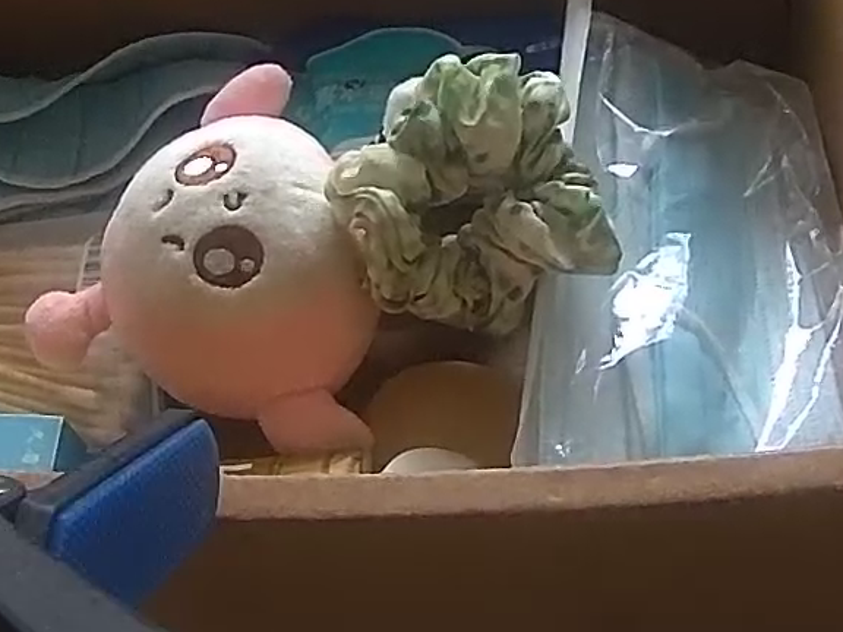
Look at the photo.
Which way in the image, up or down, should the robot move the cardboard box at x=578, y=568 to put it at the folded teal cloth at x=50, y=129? up
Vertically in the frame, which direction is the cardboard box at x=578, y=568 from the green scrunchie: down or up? down
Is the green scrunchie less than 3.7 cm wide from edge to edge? No
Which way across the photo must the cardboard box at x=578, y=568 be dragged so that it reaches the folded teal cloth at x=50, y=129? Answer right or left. left
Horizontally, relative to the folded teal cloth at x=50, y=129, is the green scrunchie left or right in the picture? right
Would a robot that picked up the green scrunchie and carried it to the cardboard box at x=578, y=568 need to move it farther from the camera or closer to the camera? closer
